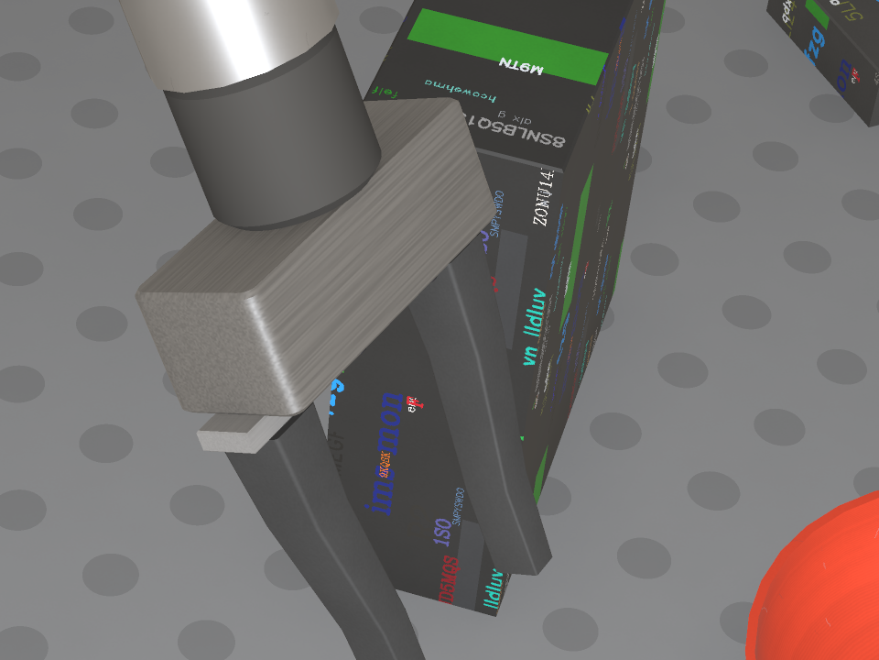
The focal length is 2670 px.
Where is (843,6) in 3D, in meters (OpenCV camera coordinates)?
(0.164, -0.131, 1.082)

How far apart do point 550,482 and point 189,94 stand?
0.32m

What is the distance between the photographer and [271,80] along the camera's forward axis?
0.62m

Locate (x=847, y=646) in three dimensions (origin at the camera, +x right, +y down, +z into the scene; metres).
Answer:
(0.131, 0.102, 0.859)

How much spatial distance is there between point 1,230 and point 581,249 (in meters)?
0.25

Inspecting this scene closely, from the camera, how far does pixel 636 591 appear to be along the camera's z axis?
0.88 metres

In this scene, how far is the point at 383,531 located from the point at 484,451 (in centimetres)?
14.3

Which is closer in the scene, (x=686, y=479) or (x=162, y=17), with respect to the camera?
(x=162, y=17)

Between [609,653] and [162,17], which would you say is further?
[609,653]

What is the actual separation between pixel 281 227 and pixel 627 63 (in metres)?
0.22

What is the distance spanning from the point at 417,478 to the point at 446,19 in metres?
0.15

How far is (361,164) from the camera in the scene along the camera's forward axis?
645 millimetres

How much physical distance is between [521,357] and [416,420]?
0.156 ft

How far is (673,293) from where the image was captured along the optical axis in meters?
0.99

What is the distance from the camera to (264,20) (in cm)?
61.8

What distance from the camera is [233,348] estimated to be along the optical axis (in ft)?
2.07

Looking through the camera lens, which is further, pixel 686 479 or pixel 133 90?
pixel 133 90

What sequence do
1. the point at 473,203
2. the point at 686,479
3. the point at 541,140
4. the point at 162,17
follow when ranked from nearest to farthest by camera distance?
the point at 162,17
the point at 473,203
the point at 541,140
the point at 686,479

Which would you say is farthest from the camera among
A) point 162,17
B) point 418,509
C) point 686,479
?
point 686,479

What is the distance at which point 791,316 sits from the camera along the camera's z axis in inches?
38.84

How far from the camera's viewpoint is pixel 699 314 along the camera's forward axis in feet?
3.23

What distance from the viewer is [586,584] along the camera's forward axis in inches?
34.77

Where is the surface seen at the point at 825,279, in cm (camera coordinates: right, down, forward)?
(14.5, -1.9, 100.3)
